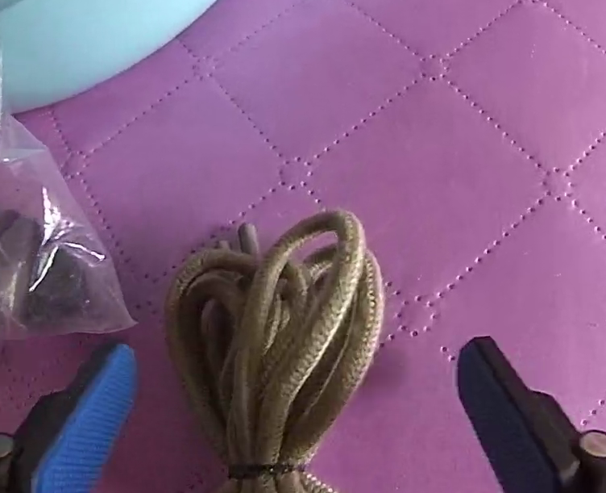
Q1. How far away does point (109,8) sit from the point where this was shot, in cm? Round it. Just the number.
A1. 13

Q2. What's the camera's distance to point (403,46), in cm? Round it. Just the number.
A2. 16

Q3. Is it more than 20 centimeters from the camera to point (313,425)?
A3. No

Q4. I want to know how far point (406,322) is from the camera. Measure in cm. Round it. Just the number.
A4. 14

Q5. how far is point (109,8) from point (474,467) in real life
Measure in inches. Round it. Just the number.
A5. 7

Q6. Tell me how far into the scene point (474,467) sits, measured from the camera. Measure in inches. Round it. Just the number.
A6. 5

